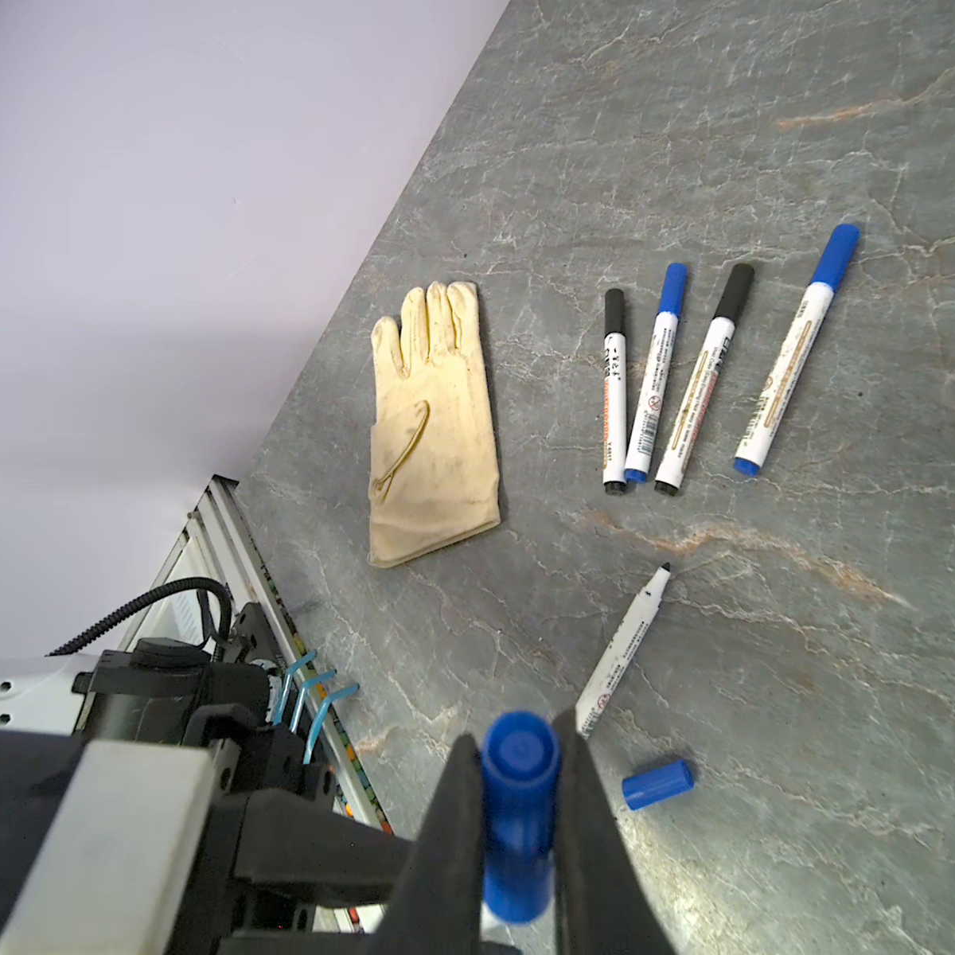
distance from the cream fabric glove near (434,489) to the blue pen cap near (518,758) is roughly 0.352 meters
